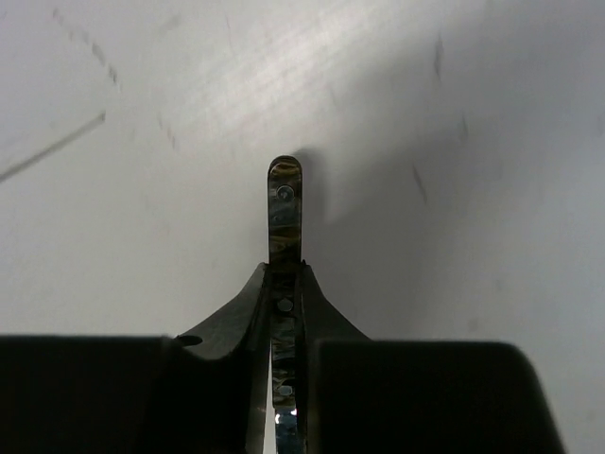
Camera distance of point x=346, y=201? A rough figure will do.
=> ~15 cm
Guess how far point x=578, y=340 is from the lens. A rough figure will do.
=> ~16 cm
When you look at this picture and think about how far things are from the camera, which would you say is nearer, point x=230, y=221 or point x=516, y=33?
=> point x=516, y=33
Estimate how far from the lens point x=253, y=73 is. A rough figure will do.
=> ~14 cm
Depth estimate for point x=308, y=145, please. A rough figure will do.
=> ~15 cm
